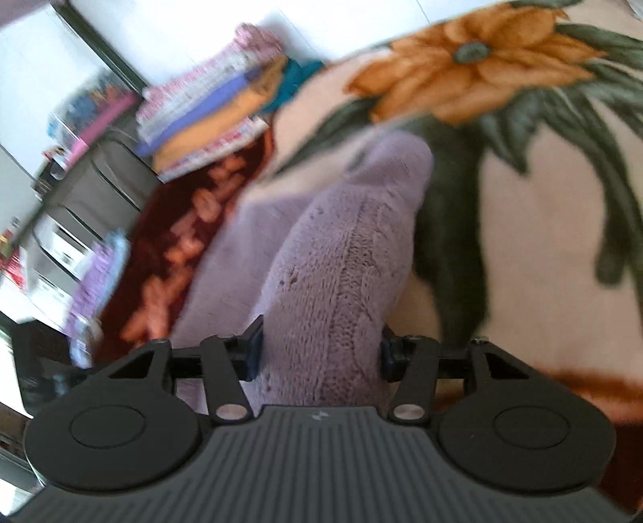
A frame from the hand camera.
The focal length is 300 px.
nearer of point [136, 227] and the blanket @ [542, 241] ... The blanket @ [542, 241]
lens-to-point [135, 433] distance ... 0.043 m
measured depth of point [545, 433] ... 0.040 m
